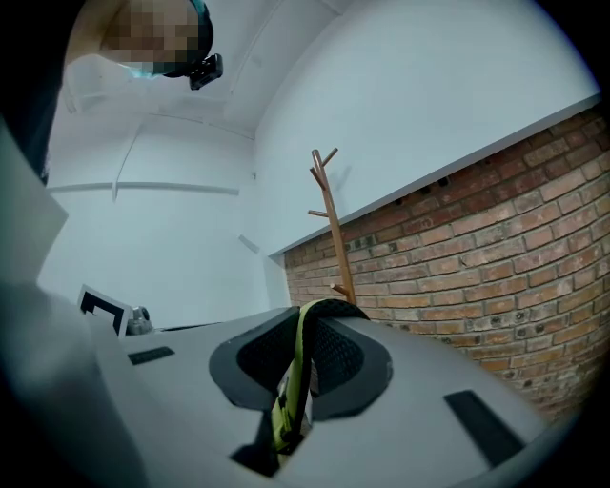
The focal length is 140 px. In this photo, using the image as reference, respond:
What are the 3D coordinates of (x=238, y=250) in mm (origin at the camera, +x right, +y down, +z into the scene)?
(-602, 86, 1236)

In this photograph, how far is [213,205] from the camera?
1.212 m

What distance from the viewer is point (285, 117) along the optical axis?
99.4 centimetres

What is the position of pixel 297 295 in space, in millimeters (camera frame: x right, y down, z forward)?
(-61, 464, 1160)

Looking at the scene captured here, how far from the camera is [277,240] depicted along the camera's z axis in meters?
1.080

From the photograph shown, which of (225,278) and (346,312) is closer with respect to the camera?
(346,312)

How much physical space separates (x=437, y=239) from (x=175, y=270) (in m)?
1.582

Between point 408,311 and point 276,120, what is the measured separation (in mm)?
1731

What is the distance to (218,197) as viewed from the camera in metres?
1.255

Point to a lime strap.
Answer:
[297,367]

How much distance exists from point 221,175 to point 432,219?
5.644 feet

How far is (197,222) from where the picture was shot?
1088 millimetres

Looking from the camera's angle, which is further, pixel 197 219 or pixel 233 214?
pixel 233 214

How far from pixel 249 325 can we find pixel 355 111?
773 millimetres

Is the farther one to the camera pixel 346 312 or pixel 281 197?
pixel 281 197

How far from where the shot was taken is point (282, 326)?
8.2 centimetres

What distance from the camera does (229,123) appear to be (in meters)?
1.478

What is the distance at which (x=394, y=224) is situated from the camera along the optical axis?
54.9 cm
